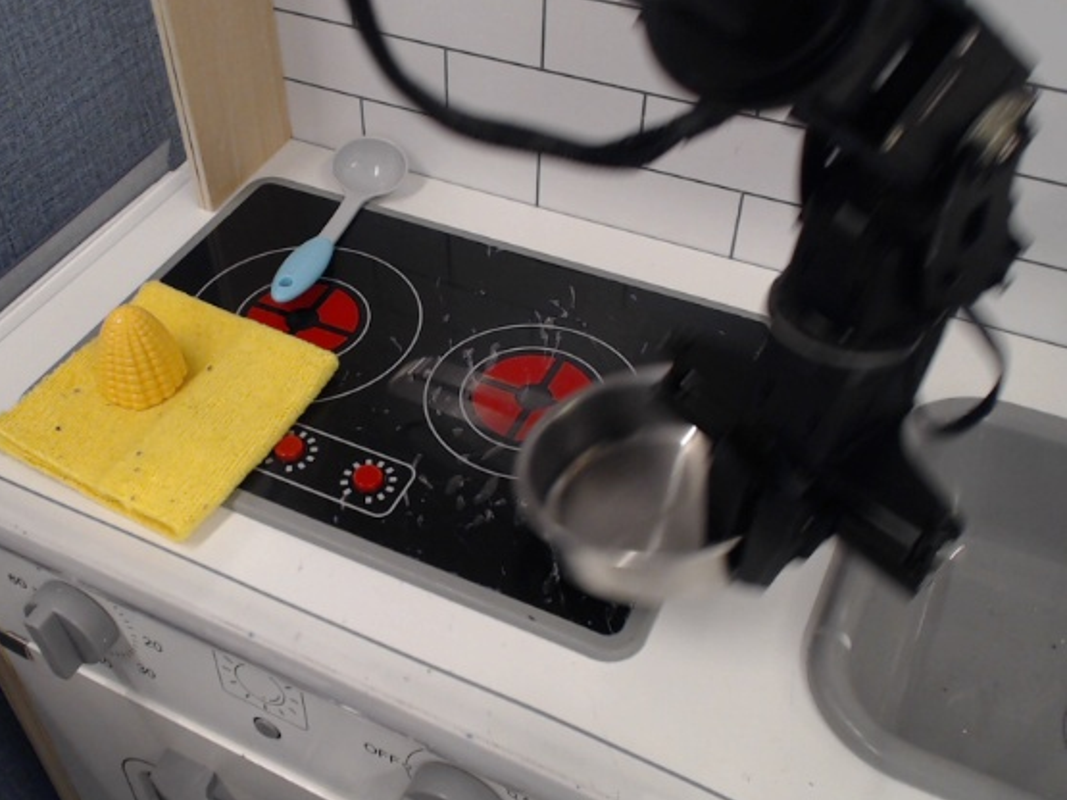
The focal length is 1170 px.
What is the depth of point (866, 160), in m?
0.310
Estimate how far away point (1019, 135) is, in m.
0.257
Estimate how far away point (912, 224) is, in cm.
28.4
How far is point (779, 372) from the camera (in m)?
0.329
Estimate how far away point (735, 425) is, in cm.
36.3
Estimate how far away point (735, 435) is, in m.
0.361
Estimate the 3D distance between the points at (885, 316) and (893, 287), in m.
0.011
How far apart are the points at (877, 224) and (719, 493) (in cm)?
11.4
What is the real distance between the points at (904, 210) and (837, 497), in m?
0.095
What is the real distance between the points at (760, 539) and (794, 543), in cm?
1.4
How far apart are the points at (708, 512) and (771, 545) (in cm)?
2.6
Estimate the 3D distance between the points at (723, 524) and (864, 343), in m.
0.095
